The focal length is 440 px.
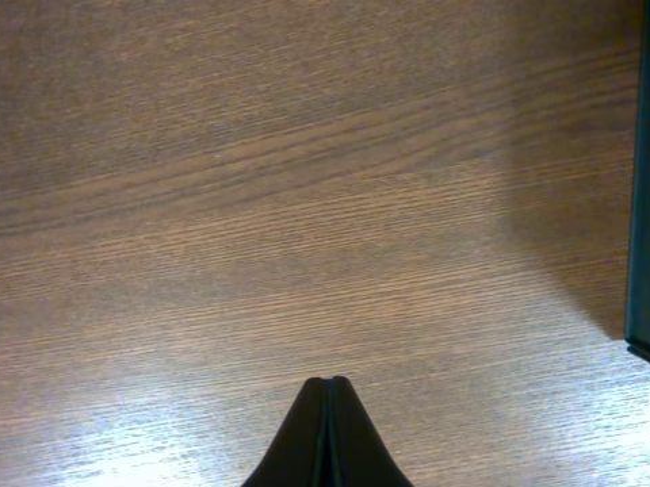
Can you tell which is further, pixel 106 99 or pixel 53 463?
pixel 53 463

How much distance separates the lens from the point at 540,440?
23.5 cm

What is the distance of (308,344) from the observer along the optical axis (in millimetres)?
239

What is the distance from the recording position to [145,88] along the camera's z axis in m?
0.231

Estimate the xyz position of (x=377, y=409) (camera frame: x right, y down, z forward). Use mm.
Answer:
(29, 91, 240)

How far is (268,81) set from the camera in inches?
8.88

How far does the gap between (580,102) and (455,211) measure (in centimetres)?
8.1

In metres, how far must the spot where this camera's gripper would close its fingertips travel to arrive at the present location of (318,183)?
0.149

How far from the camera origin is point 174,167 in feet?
0.769

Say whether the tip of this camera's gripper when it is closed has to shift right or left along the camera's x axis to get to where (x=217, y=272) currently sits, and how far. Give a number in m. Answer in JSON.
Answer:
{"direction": "left", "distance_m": 0.059}

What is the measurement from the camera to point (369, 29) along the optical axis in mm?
219

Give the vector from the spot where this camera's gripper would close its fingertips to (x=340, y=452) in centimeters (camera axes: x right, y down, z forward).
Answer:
(0.2, -0.4, -3.3)

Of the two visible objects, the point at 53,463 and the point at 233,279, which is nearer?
the point at 233,279

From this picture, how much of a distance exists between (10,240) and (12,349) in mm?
64

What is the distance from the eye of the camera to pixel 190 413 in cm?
24.9

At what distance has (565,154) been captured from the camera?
218mm

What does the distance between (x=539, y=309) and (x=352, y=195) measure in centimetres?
11.4

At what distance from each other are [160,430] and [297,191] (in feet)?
0.519

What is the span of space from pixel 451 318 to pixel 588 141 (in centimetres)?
11.3

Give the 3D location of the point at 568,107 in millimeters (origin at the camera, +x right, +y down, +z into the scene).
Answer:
(121, -68, 215)

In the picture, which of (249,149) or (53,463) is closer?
(249,149)

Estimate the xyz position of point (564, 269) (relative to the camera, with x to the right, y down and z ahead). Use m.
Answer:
(0.124, 0.014, 0.224)

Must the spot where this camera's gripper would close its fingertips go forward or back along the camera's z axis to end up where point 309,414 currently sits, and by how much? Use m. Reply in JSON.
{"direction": "back", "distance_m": 0.021}

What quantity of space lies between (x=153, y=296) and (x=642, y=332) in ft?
0.841

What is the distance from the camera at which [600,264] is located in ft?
0.730
